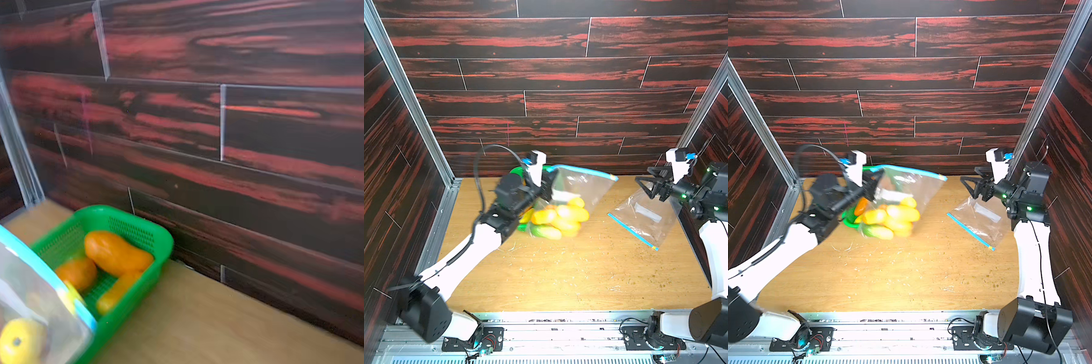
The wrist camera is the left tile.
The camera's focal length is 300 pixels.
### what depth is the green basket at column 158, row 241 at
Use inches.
24.7 in.

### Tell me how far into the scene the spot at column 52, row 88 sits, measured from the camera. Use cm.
About 67.3 cm.

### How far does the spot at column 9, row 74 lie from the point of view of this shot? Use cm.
It's about 75.9 cm away.

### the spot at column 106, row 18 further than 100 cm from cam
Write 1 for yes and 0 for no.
0

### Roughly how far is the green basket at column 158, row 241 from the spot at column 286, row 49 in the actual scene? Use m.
My estimate is 0.379 m.

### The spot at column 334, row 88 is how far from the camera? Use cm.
I'd estimate 39.4 cm.

